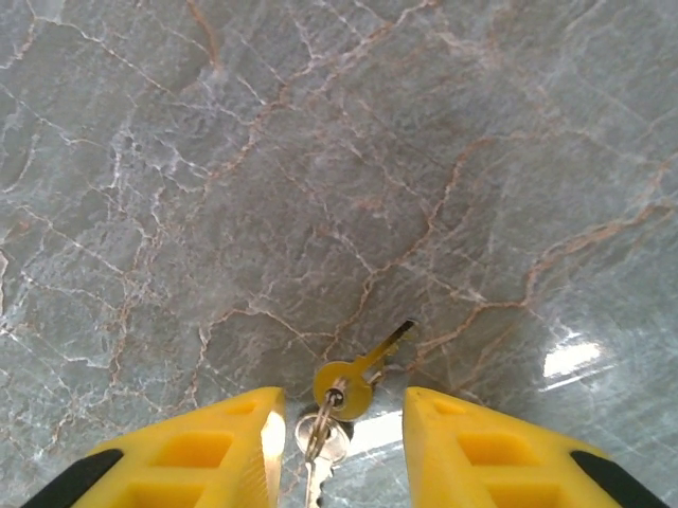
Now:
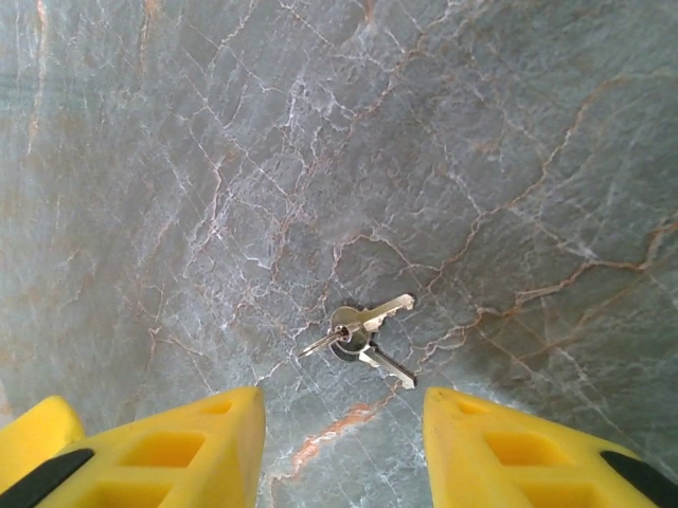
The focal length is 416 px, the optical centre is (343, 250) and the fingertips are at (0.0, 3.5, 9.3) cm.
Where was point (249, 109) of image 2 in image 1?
[47, 167]
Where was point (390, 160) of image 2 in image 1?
[261, 223]
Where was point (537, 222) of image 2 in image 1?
[429, 275]
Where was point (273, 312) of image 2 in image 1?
[120, 421]
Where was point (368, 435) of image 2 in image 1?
out of view
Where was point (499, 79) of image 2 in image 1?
[375, 136]
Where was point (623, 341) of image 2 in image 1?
[516, 371]
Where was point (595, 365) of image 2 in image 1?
[496, 398]
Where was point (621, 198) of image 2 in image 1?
[499, 245]
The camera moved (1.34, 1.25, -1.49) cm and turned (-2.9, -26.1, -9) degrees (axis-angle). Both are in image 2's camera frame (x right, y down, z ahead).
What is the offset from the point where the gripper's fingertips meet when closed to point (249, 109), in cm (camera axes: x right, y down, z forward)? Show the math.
Same point in image 1: (47, 167)
Lens distortion: small
Corrected for the turn = (47, 167) rotated by (2.9, 26.1, 9) degrees = (287, 136)
Disparity in x = 287 - 249 = 38 px
Pixels from centre = 287 - 343 = -56 px
Depth = (focal length * move right - pixels from centre * move ahead) / disparity = (416 * 1.34 - (-56) * (-1.49)) / 38 = (557.44 - 83.44) / 38 = 474 / 38 = 12.5 cm
Right of the camera = (x - centre x) * depth / focal length = (249 - 343) * 12.5 / 416 = -2.8 cm
Down from the camera = (y - centre y) * depth / focal length = (109 - 250) * 12.5 / 416 = -4.2 cm
From the fingertips = (right, down, depth) - fingertips = (-2.8, -4.2, 12.5) - (0.0, 3.5, 9.3) = (-2.8, -7.7, 3.2) cm
Between the fingers? no
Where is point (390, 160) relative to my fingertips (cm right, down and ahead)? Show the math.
Same point in image 1: (261, 223)
Lens distortion: small
Corrected for the turn = (261, 223) rotated by (2.9, 26.1, 9) degrees = (461, 203)
Disparity in x = 461 - 390 = 71 px
Pixels from centre = 461 - 343 = 118 px
Depth = (focal length * move right - pixels from centre * move ahead) / disparity = (416 * 1.34 - 118 * (-1.49)) / 71 = (557.44 - (-175.82)) / 71 = 733.26 / 71 = 10.3 cm
Right of the camera = (x - centre x) * depth / focal length = (390 - 343) * 10.3 / 416 = 1.2 cm
Down from the camera = (y - centre y) * depth / focal length = (160 - 250) * 10.3 / 416 = -2.2 cm
From the fingertips = (right, down, depth) - fingertips = (1.2, -2.2, 10.3) - (0.0, 3.5, 9.3) = (1.2, -5.7, 1.0) cm
Between the fingers? no
